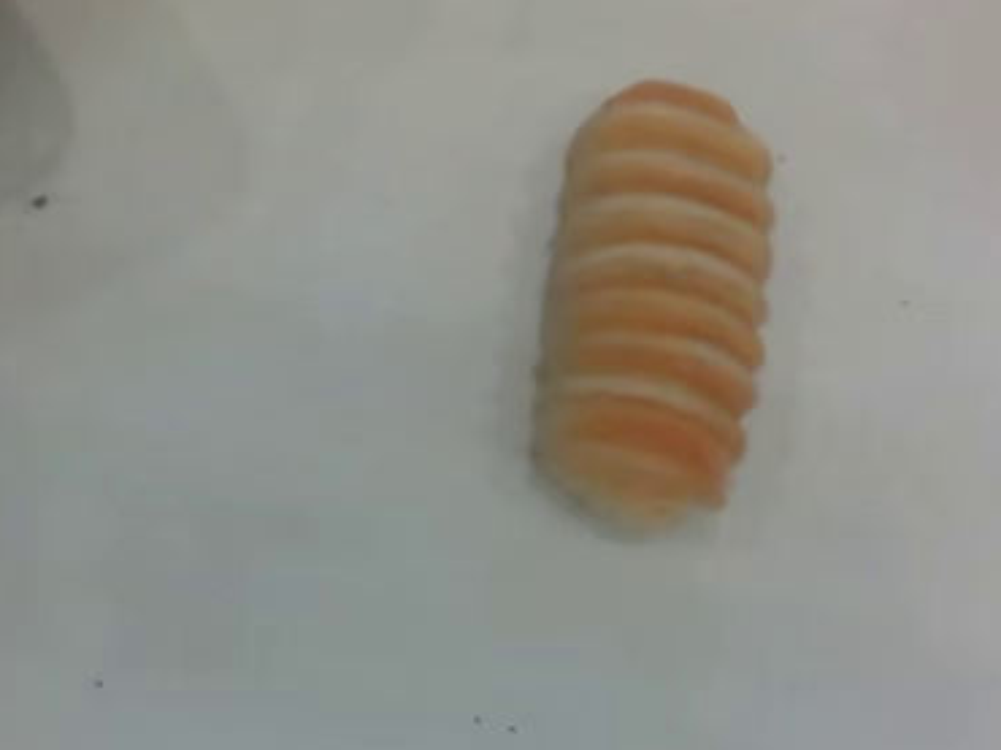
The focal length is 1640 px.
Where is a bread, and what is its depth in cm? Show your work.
Position in the image: (653, 299)
Edge pixels: (547, 294), (765, 317)
Size in pixels = sqrt((765 - 547)^2 + (317 - 294)^2) = 219 px
Real size ≈ 6.2 cm
Distance from the camera = focal length * real size / size in pixels = 1640 * 6.2 / 219 = 46.4 cm
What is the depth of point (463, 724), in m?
0.451
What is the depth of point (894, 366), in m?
0.502
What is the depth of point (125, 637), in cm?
46.2
